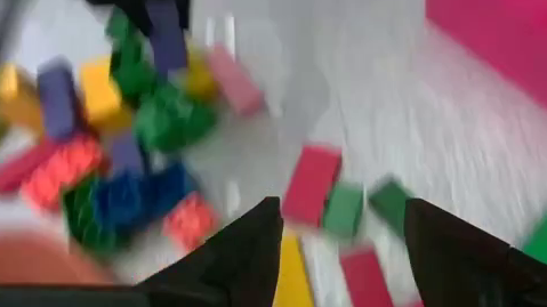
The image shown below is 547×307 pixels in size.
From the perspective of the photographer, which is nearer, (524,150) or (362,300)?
(362,300)

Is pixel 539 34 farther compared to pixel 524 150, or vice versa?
pixel 524 150

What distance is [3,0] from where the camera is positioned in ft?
1.465

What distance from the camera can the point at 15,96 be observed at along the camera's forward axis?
301 millimetres

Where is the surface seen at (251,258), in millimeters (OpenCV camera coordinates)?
(-4, 21, 74)

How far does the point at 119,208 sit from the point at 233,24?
0.209 metres

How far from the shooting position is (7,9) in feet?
1.439

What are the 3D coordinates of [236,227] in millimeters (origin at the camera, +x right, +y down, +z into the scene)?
(-8, 17, 85)

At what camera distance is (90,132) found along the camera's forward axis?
12.77 inches

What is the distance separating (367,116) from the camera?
0.992 ft

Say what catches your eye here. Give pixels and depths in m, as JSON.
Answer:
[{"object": "pink tray", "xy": [524, 24], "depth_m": 0.246}, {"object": "heaped blocks", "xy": [126, 150], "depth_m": 0.310}]

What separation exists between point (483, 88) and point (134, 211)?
11.41 inches

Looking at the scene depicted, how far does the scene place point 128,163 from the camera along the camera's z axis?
30.4 centimetres

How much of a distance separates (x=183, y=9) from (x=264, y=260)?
0.238 metres

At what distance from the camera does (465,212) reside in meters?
0.255

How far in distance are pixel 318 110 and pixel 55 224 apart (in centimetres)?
23.3

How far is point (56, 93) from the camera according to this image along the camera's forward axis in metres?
0.318

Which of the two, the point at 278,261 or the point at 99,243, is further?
the point at 99,243
